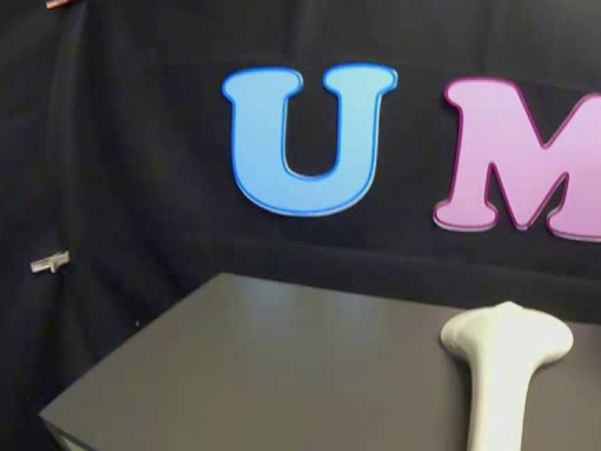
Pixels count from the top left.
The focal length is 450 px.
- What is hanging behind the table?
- A black cloth or curtain hangs behind it.
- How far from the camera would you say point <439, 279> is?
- 83.5 cm
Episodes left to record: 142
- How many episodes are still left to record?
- 142 episodes
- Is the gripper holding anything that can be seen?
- No gripper is clearly visible, and nothing is plainly being held.
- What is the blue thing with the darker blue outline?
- A letter U
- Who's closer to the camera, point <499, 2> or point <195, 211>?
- point <499, 2>
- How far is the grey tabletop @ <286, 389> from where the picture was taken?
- 35.3 cm
